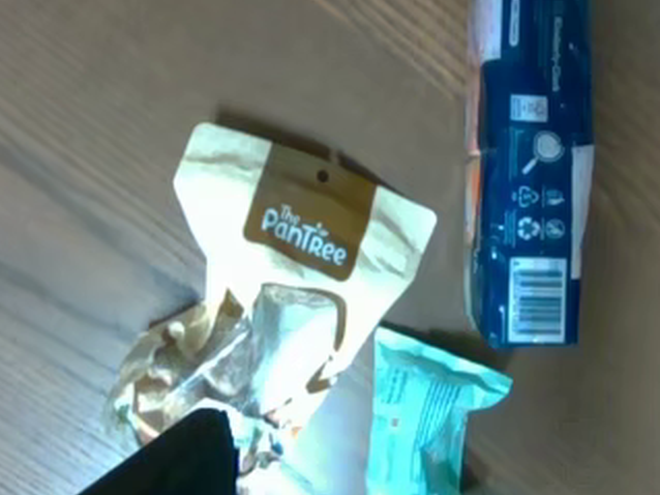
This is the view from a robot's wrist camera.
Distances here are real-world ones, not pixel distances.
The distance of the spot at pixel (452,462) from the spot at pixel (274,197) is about 0.199 m.
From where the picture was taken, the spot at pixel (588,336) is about 0.427 m away.
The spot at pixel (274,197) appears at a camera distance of 0.384 m.
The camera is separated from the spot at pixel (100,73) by 0.428 m.
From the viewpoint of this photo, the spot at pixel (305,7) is 0.421 m away.
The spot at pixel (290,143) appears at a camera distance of 0.427 m.
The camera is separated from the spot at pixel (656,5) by 0.413 m.
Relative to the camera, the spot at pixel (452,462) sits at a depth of 0.423 m.
